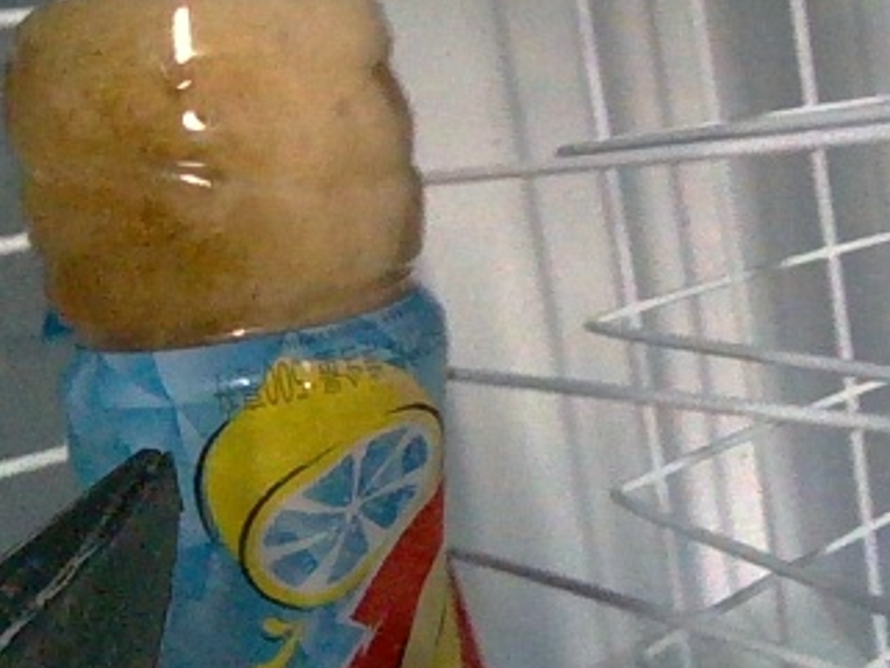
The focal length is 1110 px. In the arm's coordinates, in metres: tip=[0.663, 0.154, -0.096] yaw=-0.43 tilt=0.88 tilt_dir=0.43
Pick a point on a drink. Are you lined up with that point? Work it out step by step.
Drink: pixel (270, 486)
Where the gripper would land if lowered vertically: (304, 443)
Error right in the picture: about -0.003 m
Error up in the picture: about -0.006 m
Picture right, in the arm's axes = (cos(yaw), sin(yaw)) = (cos(-0.43), sin(-0.43)) = (0.909, -0.417)
Picture up, in the arm's axes = (-sin(yaw), cos(yaw)) = (0.417, 0.909)
Move = error right * picture right + error up * picture up = -0.003 * (0.909, -0.417) + (-0.006) * (0.417, 0.909) = (-0.005, -0.004) m
Target = tip + move = (0.663, 0.154) + (-0.005, -0.004) = (0.658, 0.150) m
Length of the move = sqrt((-0.005)^2 + (-0.004)^2) = 0.006 m
Lined up (within 0.02 m)? 0.006 < 0.02, so yes
